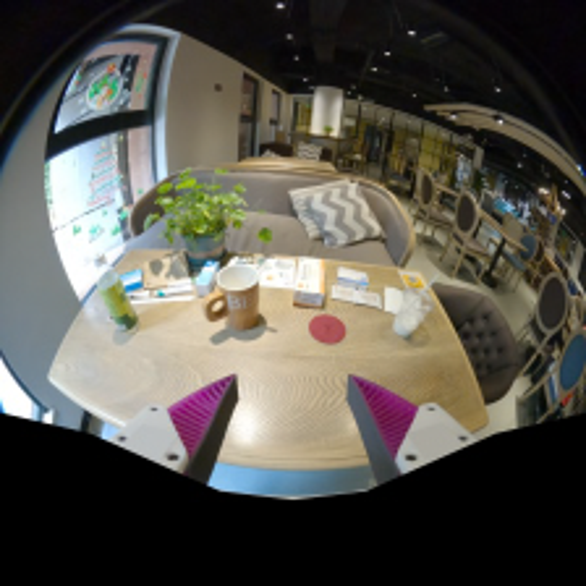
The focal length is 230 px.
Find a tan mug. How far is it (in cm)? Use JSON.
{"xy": [236, 296], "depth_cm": 44.3}
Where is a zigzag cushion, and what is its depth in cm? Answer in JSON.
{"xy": [344, 215], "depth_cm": 131.2}
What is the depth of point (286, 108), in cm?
454.2
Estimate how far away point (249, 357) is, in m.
0.465
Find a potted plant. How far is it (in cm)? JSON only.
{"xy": [202, 215], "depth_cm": 55.5}
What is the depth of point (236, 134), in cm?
287.8
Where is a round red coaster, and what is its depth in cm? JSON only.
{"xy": [325, 328], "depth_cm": 54.5}
